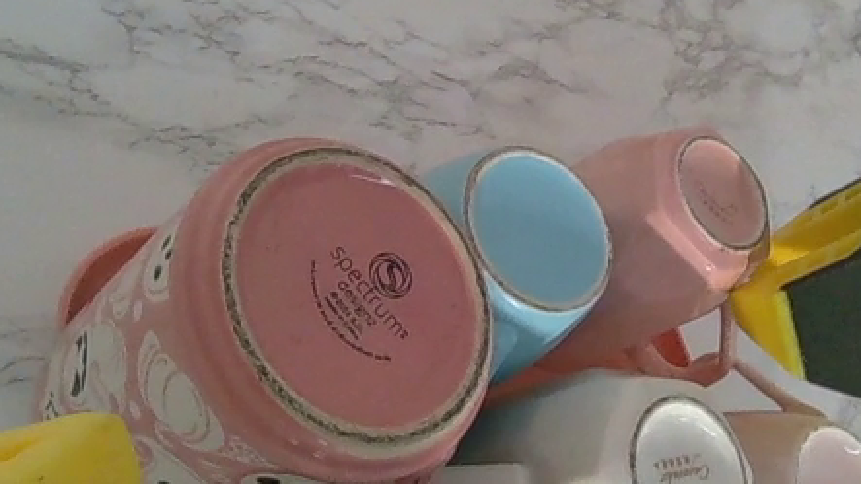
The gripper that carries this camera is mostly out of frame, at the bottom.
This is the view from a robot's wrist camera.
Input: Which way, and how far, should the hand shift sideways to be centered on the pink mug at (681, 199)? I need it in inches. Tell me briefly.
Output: Approximately 2.4 inches to the right.
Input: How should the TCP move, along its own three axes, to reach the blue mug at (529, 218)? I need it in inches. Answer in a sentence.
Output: You'd move 0.3 inches to the right, 1.7 inches down and 5.6 inches forward.
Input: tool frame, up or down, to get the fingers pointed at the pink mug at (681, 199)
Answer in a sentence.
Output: For pointing at the pink mug at (681, 199), the required vertical shift in the gripper's own frame is down.
